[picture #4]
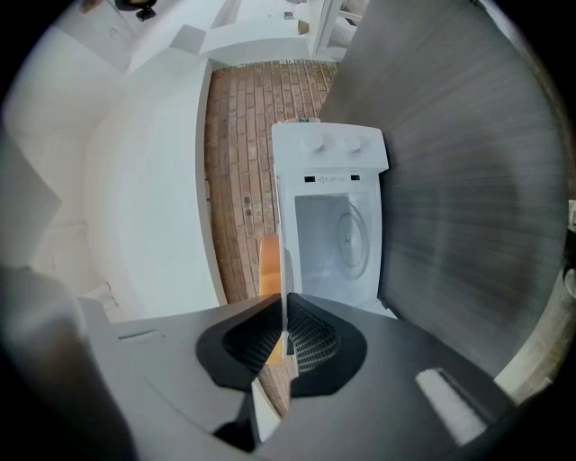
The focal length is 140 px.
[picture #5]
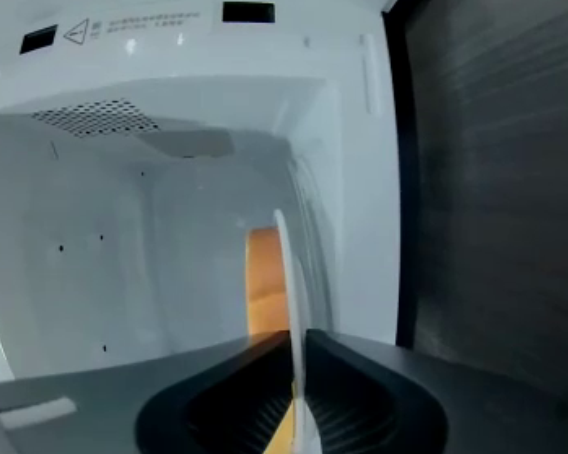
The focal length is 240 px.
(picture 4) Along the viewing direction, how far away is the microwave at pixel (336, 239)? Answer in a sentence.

It's 0.495 m away.

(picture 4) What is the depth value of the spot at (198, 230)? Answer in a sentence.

Its depth is about 0.621 m.

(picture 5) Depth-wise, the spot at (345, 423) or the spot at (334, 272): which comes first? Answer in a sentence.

That would be the spot at (345, 423).

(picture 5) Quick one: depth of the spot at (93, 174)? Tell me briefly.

Depth: 0.217 m.

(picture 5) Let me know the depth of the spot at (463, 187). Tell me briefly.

Around 0.088 m.

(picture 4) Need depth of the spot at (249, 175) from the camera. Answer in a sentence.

I'd estimate 0.726 m.

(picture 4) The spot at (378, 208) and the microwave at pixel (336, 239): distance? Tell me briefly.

Somewhere around 0.227 m.

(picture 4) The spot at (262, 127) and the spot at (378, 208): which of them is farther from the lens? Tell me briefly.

Farther: the spot at (262, 127)

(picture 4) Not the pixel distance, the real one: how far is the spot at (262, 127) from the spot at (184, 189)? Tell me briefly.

0.561 m or so.

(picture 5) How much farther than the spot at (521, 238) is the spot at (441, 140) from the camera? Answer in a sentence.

The spot at (441, 140) is farther by 0.032 m.

